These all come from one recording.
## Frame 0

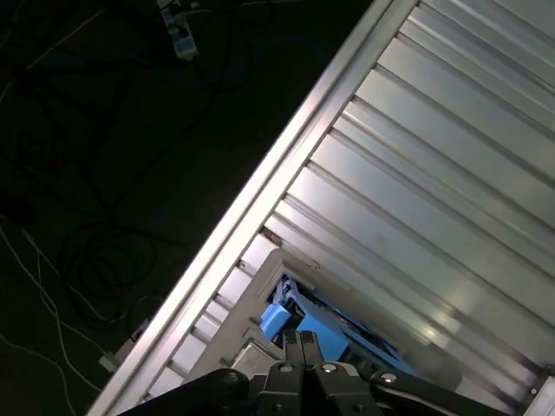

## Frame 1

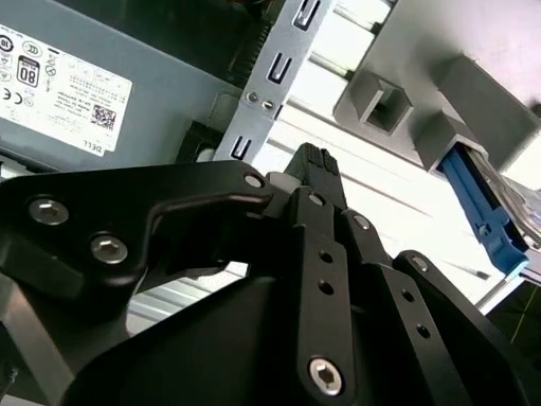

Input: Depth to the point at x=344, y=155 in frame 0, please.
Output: about 0.340 m
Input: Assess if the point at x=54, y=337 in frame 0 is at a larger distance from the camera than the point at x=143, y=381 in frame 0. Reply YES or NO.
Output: YES
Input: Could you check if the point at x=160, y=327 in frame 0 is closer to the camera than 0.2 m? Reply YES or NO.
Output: NO
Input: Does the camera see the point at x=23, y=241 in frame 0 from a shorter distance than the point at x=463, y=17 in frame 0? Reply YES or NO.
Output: NO
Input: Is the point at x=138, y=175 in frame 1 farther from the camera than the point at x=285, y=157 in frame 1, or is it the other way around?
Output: the point at x=285, y=157 in frame 1
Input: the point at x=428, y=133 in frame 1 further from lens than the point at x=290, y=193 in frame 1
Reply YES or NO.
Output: YES
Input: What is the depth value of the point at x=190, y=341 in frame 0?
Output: about 0.334 m
